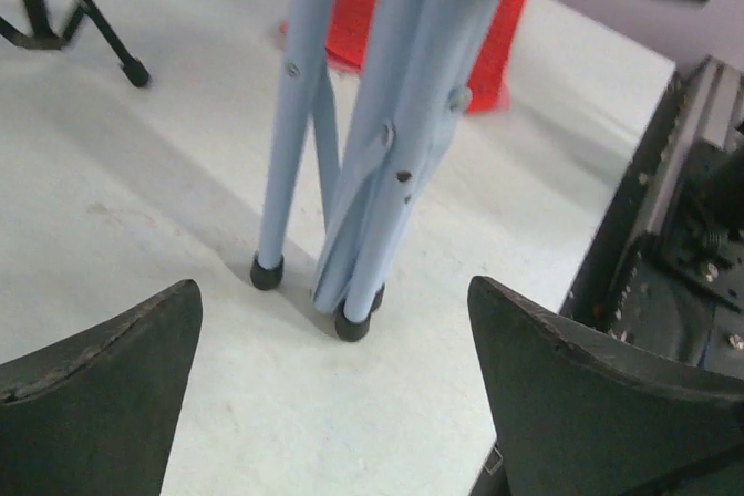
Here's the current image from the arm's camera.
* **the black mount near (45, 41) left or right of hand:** left
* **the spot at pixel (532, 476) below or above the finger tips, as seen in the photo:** below
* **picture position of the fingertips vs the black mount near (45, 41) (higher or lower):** lower
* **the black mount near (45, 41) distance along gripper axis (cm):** 23.9
